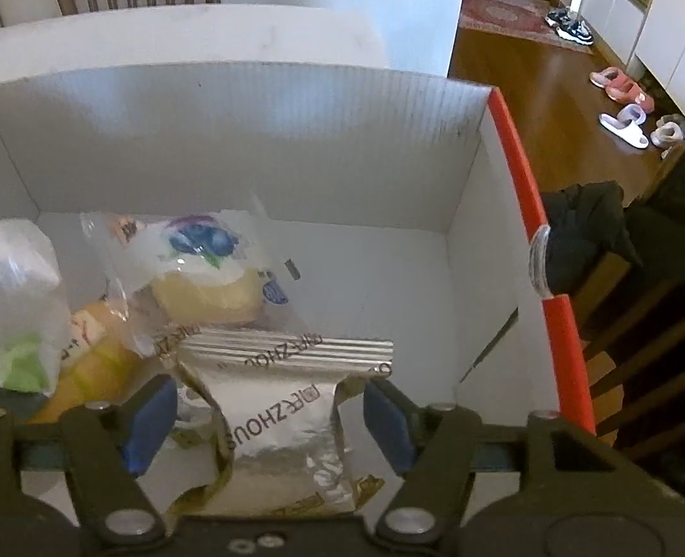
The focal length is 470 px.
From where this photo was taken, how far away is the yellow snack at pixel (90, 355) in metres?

About 0.167m

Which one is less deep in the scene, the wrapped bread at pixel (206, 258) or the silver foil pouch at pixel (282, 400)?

The silver foil pouch

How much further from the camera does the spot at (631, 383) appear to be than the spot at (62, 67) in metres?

About 0.117m

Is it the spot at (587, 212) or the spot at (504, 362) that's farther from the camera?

The spot at (587, 212)

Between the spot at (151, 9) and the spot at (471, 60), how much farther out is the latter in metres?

About 1.376m

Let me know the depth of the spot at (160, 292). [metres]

About 0.185m

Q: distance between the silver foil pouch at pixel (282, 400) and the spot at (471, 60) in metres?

About 1.988m

